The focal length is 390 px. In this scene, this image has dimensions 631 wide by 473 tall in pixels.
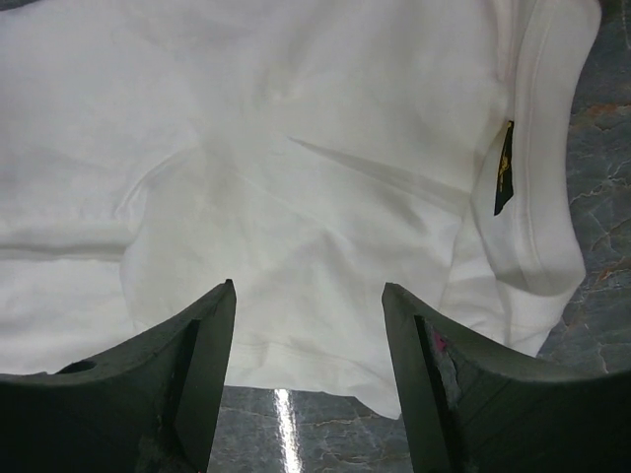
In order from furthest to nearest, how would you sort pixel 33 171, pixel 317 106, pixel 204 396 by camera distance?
1. pixel 33 171
2. pixel 317 106
3. pixel 204 396

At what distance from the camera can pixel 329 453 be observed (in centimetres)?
29.0

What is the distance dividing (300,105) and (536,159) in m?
0.12

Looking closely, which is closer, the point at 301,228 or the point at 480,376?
the point at 480,376

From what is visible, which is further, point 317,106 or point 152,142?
point 152,142

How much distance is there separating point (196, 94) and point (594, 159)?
20.8 centimetres

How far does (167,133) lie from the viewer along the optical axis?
8.53 inches

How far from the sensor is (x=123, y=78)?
0.21 meters

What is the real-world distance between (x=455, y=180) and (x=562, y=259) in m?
0.07

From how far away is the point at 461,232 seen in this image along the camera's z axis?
21.8cm

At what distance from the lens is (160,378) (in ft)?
0.25

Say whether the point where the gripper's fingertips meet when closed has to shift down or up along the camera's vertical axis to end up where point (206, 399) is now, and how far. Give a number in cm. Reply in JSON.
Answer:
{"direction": "down", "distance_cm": 2.5}

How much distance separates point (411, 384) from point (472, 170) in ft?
0.45

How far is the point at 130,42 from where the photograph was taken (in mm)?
205

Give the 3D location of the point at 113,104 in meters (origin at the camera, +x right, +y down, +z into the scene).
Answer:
(-0.112, -0.075, 0.215)

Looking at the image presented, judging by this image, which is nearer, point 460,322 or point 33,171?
point 460,322

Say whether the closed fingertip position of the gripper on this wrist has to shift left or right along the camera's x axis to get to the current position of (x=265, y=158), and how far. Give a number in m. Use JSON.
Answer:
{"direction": "left", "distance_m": 0.024}

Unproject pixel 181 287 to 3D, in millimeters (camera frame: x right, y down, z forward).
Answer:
(-83, 32, 244)

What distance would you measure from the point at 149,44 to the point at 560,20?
0.668ft

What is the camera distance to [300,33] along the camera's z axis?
18.3cm

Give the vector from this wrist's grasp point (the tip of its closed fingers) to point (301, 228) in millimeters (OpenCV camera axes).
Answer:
(-6, -26, 85)

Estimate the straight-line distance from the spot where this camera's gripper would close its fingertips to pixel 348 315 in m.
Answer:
0.10

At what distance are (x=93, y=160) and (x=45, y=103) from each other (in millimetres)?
43

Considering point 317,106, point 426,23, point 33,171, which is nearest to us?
point 426,23

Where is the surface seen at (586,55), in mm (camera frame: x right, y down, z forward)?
(128, -85, 179)

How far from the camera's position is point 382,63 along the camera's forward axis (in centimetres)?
18.2

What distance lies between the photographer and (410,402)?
110mm
